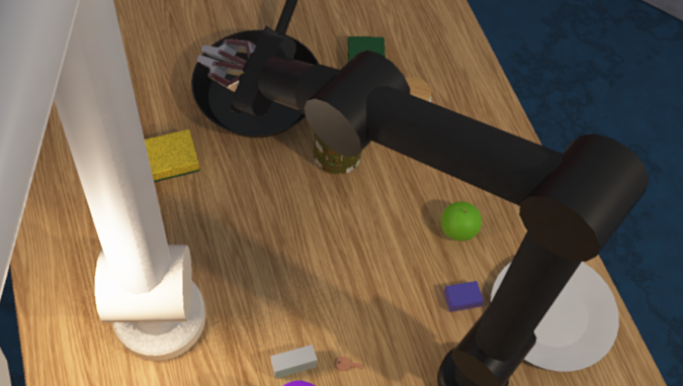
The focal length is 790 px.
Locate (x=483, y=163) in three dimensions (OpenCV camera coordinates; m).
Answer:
(0.133, -0.028, 0.754)

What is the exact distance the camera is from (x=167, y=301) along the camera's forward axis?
109.0cm

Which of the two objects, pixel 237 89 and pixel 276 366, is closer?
pixel 237 89

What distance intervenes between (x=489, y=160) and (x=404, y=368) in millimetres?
580

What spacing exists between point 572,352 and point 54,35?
93.3 cm

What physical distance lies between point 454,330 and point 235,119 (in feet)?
1.79

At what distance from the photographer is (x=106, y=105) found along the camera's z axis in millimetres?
818

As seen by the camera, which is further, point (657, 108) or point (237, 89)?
point (657, 108)

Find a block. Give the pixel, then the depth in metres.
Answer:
(462, 296), 1.279 metres

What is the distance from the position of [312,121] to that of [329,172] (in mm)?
531

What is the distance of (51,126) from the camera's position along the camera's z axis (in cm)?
142.9

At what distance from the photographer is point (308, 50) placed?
148.5 centimetres

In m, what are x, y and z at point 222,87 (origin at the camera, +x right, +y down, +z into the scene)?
(-0.224, -0.198, 1.484)

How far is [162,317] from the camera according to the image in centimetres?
110.9

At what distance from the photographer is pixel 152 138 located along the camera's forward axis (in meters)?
1.39

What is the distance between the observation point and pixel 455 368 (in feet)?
3.96

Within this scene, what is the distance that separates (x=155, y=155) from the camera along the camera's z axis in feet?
4.51

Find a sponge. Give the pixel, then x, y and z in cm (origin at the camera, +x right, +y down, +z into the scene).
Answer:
(172, 156), at (-29.5, -6.4, 137.5)
